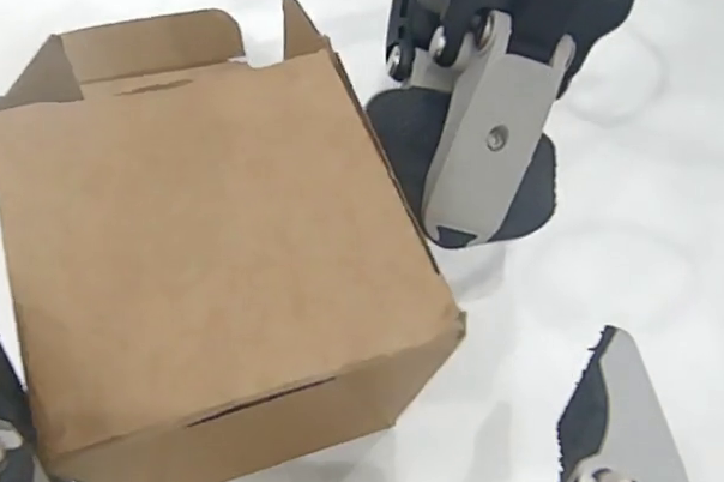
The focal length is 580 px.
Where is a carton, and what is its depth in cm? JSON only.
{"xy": [198, 261], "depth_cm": 11.0}
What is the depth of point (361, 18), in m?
0.262
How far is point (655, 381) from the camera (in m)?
0.198
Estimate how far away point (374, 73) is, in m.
0.249
